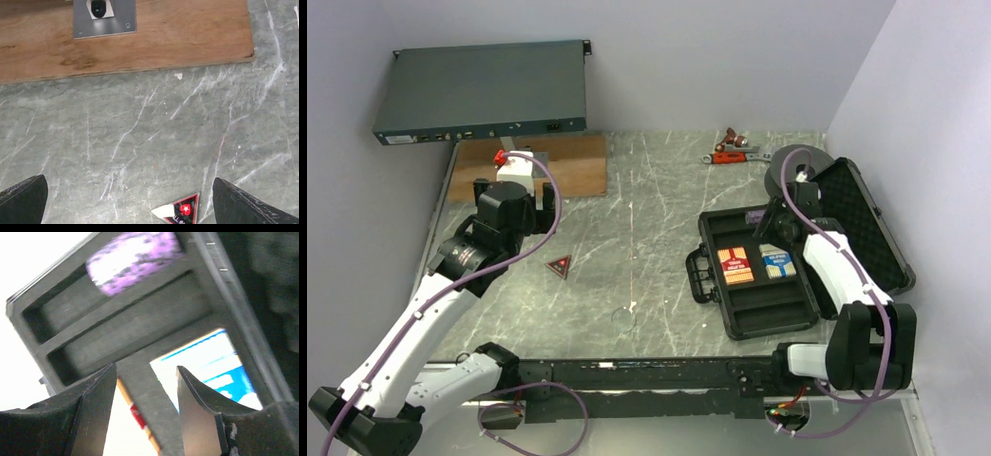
How far is the red triangle at column 181, row 215 from the end effector fingertips?
9.9 inches.
